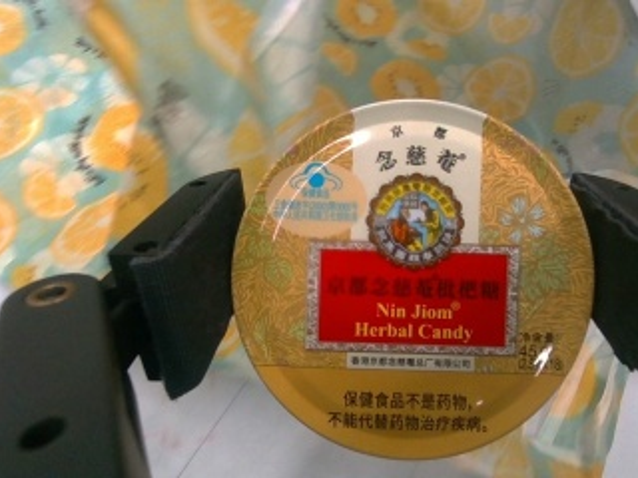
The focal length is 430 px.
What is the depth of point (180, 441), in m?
0.204
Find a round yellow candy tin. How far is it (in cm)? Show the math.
Pixel: (413, 253)
Edges: (234, 278), (593, 278)
Size in the image = 593 − 234 = 359 px
True size ≈ 6.3 cm
Depth = focal length × true size / size in the image = 430 × 6.3 / 359 = 7.5 cm
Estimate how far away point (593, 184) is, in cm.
8.9
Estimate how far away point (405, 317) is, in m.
0.075
